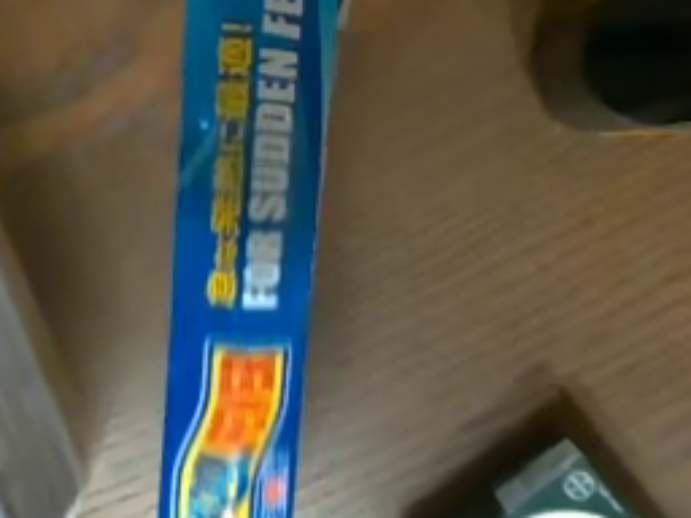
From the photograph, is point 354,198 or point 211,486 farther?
point 354,198

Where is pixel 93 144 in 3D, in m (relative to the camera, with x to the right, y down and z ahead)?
(-0.067, -0.030, 0.236)

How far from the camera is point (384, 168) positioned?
23.9 centimetres

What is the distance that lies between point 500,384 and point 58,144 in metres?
0.138

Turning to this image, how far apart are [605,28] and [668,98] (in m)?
0.025

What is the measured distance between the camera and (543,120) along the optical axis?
239 millimetres

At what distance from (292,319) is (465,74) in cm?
11.6

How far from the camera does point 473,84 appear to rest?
23.7 cm

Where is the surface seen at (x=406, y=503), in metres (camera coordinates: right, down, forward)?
(0.018, 0.071, 0.250)

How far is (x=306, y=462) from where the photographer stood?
24.8cm

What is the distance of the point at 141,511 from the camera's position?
0.249 metres

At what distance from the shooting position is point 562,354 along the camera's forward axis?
24.6 centimetres

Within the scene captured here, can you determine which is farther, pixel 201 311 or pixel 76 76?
pixel 76 76

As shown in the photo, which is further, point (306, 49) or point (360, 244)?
point (360, 244)

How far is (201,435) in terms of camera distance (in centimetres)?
14.5

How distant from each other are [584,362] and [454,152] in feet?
0.228

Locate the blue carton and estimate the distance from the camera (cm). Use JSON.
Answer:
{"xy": [249, 325], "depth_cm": 14.4}

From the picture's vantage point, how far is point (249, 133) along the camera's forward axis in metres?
0.143
